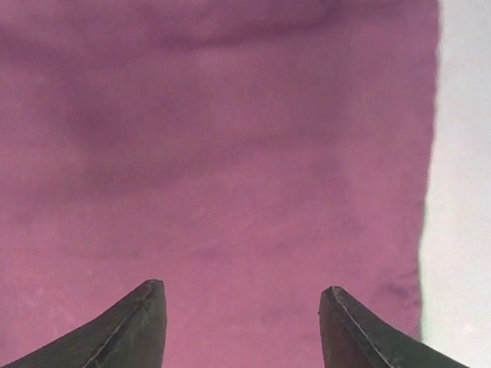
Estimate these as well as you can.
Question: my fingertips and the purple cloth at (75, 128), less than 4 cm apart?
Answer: no

